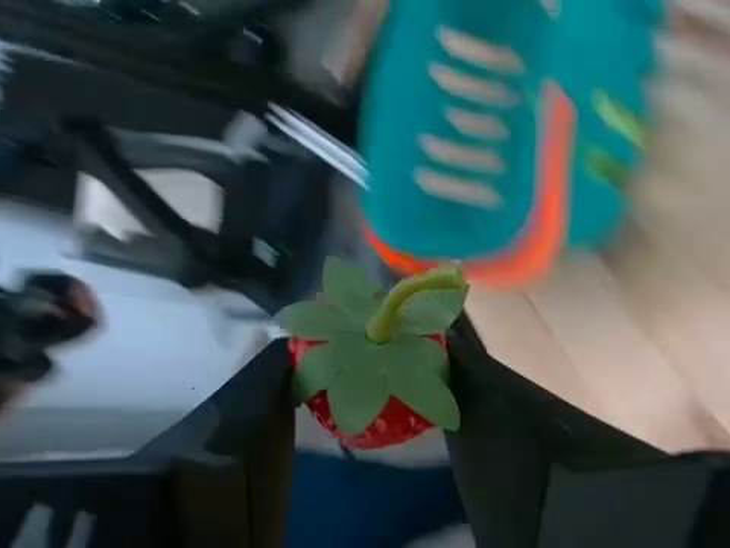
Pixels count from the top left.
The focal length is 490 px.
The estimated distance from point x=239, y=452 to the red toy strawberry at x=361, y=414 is 1.3 inches.
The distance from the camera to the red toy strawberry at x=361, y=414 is 3.5 inches.
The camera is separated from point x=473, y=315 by 15.2 inches.
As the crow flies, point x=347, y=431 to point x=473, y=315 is 12.2 inches.
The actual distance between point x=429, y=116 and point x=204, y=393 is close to 148.7 inches.
